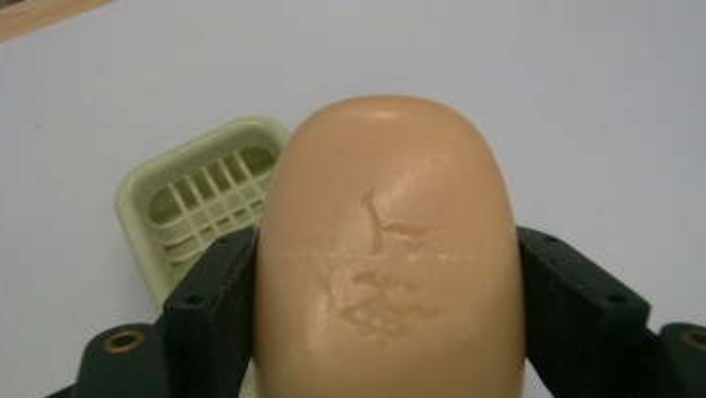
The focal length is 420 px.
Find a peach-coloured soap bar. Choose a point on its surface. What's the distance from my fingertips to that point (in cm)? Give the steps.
Where the fingertips would meet: at (373, 261), depth ≈ 11.4 cm
Peach-coloured soap bar: at (390, 350), depth ≈ 7.3 cm
Forward = object depth - fingertip depth = 7.3 - 11.4 = -4.1 cm
Right of the fingertips ≈ 0.0 cm
Down from the fingertips ≈ 1.3 cm
Straight-line distance = √(forward² + right² + down²) = √((-4.1)² + 0.0² + 1.3²) = 4.3 cm
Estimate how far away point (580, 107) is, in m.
0.242
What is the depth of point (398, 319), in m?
0.075
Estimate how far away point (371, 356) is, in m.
0.073
